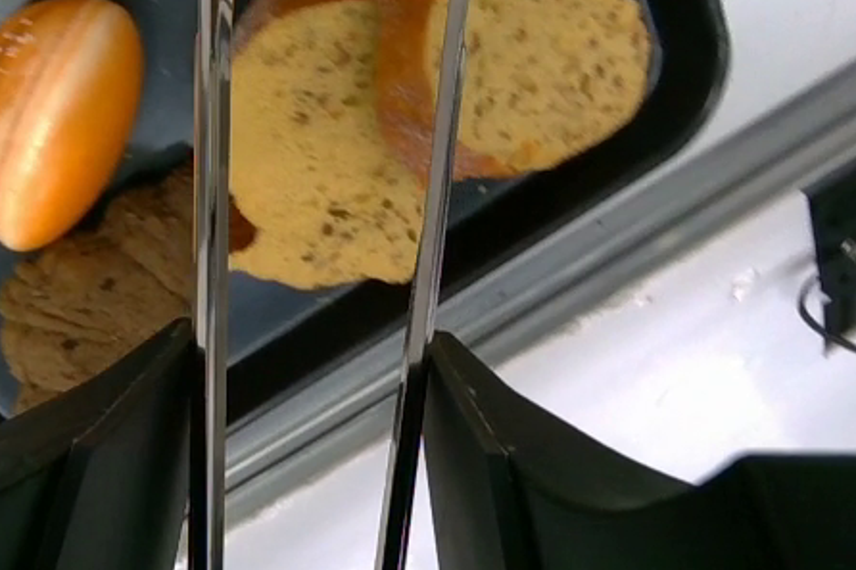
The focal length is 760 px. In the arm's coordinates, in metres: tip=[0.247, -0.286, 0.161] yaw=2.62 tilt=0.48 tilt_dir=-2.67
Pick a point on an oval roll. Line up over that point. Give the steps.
Oval roll: pixel (48, 114)
Spot straight below the gripper: (224, 141)
Offset right in the picture: about -0.052 m
Offset up in the picture: about 0.021 m
Picture right, in the arm's axes = (cos(yaw), sin(yaw)) = (cos(2.62), sin(2.62)) = (-0.867, 0.498)
Picture up, in the arm's axes = (-sin(yaw), cos(yaw)) = (-0.498, -0.867)
Move = offset right * picture right + offset up * picture up = -0.052 * (-0.867, 0.498) + 0.021 * (-0.498, -0.867) = (0.035, -0.044) m
Goal = tip + move = (0.247, -0.286) + (0.035, -0.044) = (0.282, -0.330) m
Distance to move = sqrt(0.035^2 + (-0.044)^2) = 0.056 m
Lined up already (within 0.02 m)? 0.056 >= 0.02, so no
